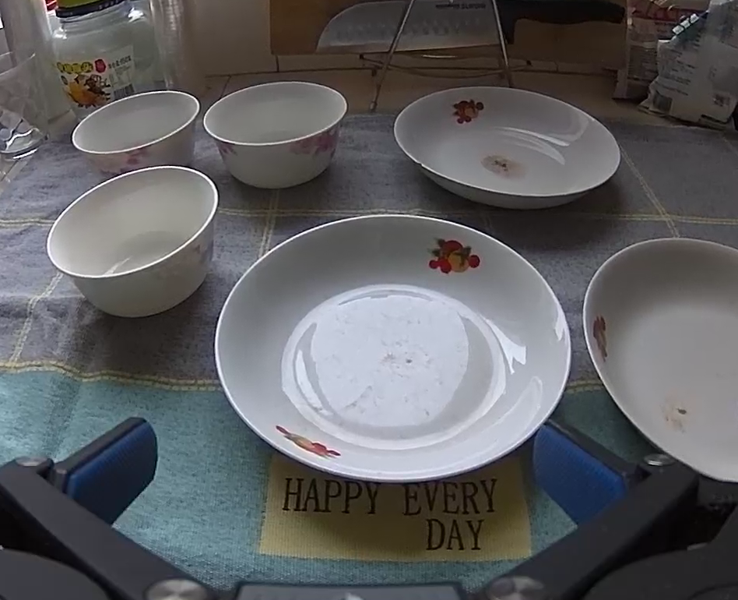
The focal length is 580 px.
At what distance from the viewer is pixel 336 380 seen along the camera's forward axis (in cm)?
29.5

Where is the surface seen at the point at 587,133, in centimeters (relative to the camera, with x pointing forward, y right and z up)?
(44.9, 18.5, 13.9)

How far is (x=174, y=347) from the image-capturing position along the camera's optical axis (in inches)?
12.52

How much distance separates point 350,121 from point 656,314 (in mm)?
321

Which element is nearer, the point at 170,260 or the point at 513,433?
the point at 513,433

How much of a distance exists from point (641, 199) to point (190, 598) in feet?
1.495

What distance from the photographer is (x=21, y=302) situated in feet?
1.096

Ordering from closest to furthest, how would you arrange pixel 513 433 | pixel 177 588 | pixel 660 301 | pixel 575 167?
pixel 177 588
pixel 513 433
pixel 660 301
pixel 575 167

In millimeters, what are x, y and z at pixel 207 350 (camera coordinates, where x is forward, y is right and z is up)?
(317, -91, -29)

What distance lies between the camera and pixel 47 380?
0.292 m

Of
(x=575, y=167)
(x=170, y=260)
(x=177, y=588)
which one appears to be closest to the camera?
(x=177, y=588)

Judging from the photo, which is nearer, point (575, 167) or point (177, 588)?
point (177, 588)

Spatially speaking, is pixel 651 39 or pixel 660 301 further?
pixel 651 39

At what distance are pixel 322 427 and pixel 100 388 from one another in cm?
12.8

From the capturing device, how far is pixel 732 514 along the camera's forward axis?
0.075 meters

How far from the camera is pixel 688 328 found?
0.316 m

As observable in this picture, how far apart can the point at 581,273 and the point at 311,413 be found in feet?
0.660

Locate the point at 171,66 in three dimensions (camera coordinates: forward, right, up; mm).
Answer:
(550, -207, 246)

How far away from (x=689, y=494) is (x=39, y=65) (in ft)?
2.005

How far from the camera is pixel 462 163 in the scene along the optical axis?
451 millimetres

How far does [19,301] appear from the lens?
1.095 feet

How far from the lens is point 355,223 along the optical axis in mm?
348

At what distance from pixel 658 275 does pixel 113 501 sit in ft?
1.071
